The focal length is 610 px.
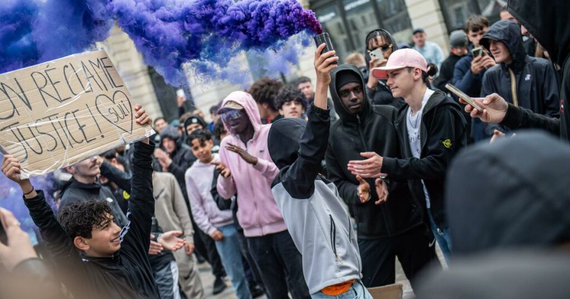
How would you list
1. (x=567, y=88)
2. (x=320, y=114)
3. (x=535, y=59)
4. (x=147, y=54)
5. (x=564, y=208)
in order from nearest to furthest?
1. (x=564, y=208)
2. (x=567, y=88)
3. (x=320, y=114)
4. (x=147, y=54)
5. (x=535, y=59)

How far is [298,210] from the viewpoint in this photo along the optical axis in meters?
3.65

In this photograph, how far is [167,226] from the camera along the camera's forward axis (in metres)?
6.57

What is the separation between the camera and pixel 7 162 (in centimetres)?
329

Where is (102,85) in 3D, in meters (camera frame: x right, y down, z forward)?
(-1.14, -0.40, 3.82)

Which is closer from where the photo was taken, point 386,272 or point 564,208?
point 564,208

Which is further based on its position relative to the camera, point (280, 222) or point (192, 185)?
point (192, 185)

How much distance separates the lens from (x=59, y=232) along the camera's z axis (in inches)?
125

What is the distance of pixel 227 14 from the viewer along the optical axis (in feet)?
13.1

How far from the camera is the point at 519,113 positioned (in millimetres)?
3783

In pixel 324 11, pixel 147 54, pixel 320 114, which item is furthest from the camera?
pixel 324 11

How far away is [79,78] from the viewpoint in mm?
3721

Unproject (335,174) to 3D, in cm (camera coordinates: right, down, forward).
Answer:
(39, 20, 472)

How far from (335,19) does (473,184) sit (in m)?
15.9

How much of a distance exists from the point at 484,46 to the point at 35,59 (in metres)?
3.53

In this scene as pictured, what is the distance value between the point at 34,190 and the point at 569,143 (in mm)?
2704

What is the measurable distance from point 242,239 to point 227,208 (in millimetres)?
394

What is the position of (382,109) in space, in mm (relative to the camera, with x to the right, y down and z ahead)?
(746, -306, 4688)

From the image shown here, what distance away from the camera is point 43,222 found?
125 inches

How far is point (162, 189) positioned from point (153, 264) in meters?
1.27

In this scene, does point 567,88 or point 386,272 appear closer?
point 567,88

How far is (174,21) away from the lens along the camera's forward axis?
4039mm

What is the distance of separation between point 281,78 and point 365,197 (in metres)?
11.8
